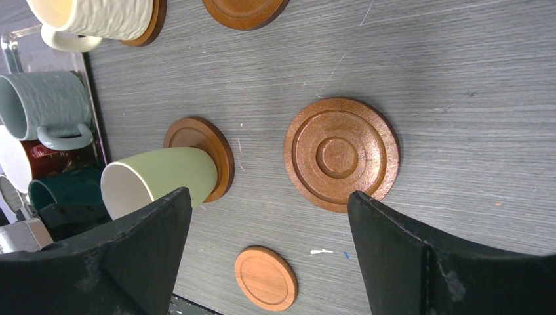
> What forward advance puts the fingertips level with the grey-blue cup near (45, 109)?
22.4 cm.
> Estimate the camera's range to the green cup near (145, 175).
25.5 cm or so.
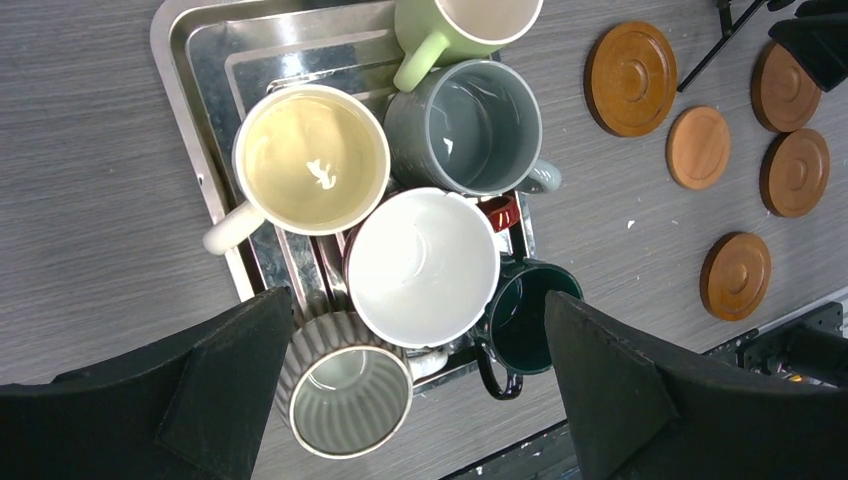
> What forward advance puts the fingertips level with the tray near (237, 49)?
22.4 cm.
> Estimate the camera's range to the teal cup near (463, 124).
37.4 cm or so.
